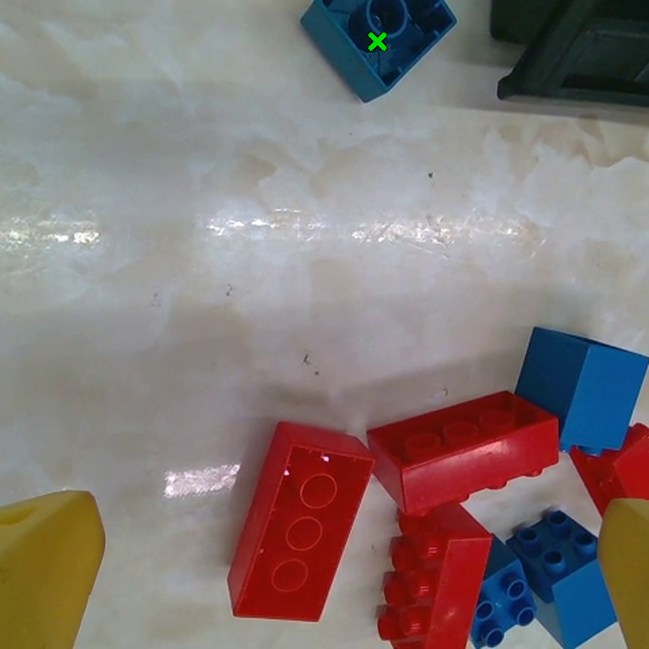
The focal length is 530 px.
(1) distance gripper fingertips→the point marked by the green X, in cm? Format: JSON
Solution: {"answer_cm": 13.4}
